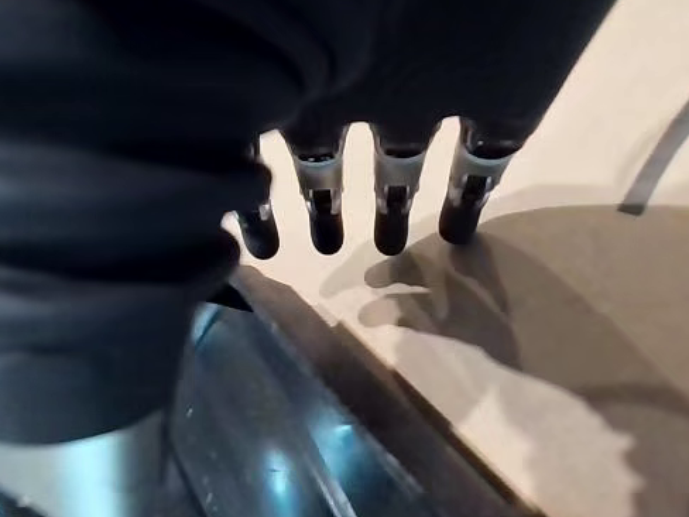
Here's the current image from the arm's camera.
### how far away is the spot at pixel (600, 188) from the camera in this shot
0.140 m

### Please compare the spot at pixel (292, 428) and the spot at pixel (593, 404) and say which is nearer to the camera.
the spot at pixel (593, 404)

### How far is the spot at pixel (593, 404) from the spot at pixel (528, 476)?
0.029 m

### Is the distance from the camera to the spot at pixel (528, 476) greater than the distance to the spot at pixel (489, 328)? Return a boolean.
false

### 0.02 m — is the spot at pixel (50, 33) closer than that to the camera? Return a boolean.
false

### Guess how far the spot at pixel (688, 167) is from the lens.
0.126 m

### Using depth, how far is the spot at pixel (292, 428) from the spot at pixel (50, 33)?
0.173 m

